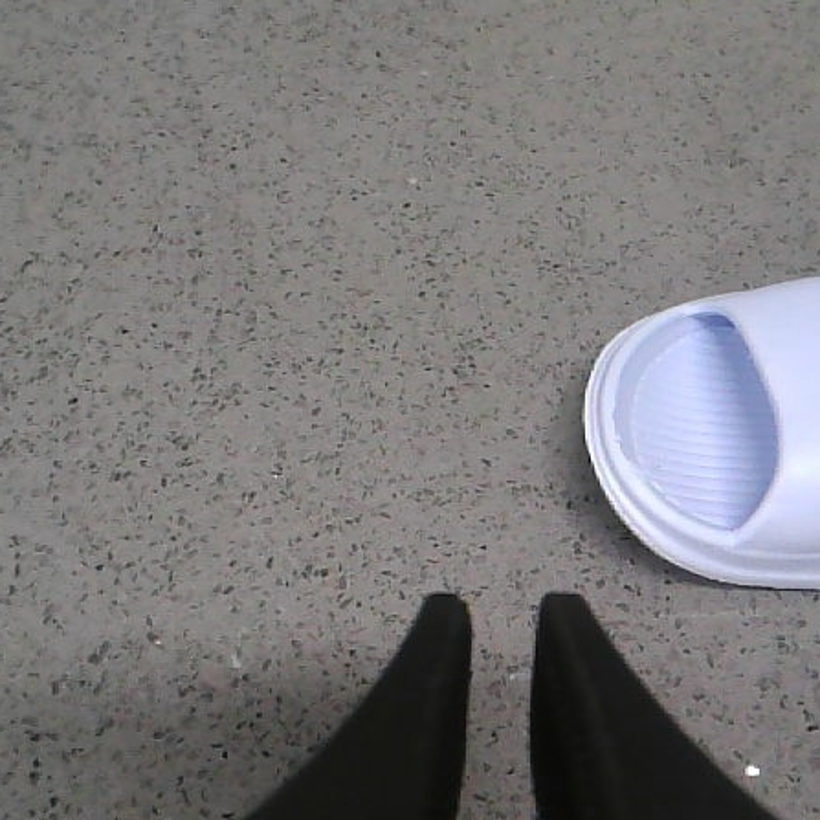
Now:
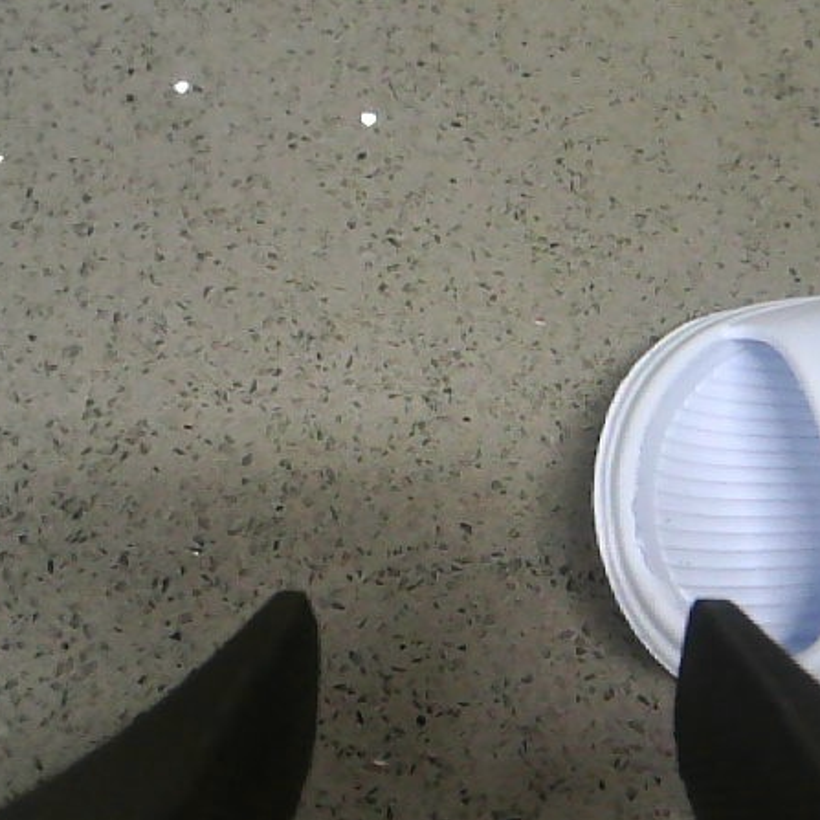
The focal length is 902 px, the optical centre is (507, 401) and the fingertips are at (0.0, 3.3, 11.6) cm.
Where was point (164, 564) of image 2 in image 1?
[251, 483]
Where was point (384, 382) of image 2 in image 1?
[422, 359]
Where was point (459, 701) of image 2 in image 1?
[480, 585]
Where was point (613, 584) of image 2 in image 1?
[599, 474]
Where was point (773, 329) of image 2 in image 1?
[723, 303]
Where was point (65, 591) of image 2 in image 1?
[174, 500]
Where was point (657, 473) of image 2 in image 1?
[633, 403]
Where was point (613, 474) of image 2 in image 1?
[599, 400]
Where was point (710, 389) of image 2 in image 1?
[677, 352]
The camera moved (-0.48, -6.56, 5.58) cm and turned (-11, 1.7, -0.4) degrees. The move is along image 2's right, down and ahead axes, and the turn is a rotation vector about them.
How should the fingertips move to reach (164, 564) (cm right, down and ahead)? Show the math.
Same point in image 1: (251, 483)
Lens distortion: small
Without the rotation = (251, 483) rotated by (11, -1.7, 0.4) degrees = (221, 307)
Shift in y = 307 − 564 = -257 px
Pixels from centre = 307 − 401 = -94 px
Depth = (focal length × move down − pixels from centre × move ahead) / shift = (902 × (-6.56) − (-94) × 5.58) / (-257) = (-5917.12 − (-524.52)) / (-257) = -5392.6 / (-257) = 21.0 cm
Right of the camera = (x − centre x) × depth / focal length = (164 − 507) × 21.0 / 902 = -8.0 cm
Down from the camera = (y − centre y) × depth / focal length = (564 − 401) × 21.0 / 902 = 3.8 cm
From the fingertips = (right, down, depth) − fingertips = (-8.0, 3.8, 21.0) − (0.0, 3.3, 11.6) = (-8.0, 0.5, 9.4) cm
Between the fingers? no
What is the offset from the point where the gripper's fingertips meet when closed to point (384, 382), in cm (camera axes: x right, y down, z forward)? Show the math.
Same point in image 1: (422, 359)
Lens distortion: small
Without the rotation = (422, 359) rotated by (11, -1.7, 0.4) degrees = (393, 181)
Shift in y = 181 − 382 = -201 px
Pixels from centre = 181 − 401 = -220 px
Depth = (focal length × move down − pixels from centre × move ahead) / shift = (902 × (-6.56) − (-220) × 5.58) / (-201) = (-5917.12 − (-1227.6)) / (-201) = -4689.52 / (-201) = 23.3 cm
Right of the camera = (x − centre x) × depth / focal length = (384 − 507) × 23.3 / 902 = -3.2 cm
Down from the camera = (y − centre y) × depth / focal length = (382 − 401) × 23.3 / 902 = -0.5 cm
From the fingertips = (right, down, depth) − fingertips = (-3.2, -0.5, 23.3) − (0.0, 3.3, 11.6) = (-3.2, -3.8, 11.7) cm
Between the fingers? no
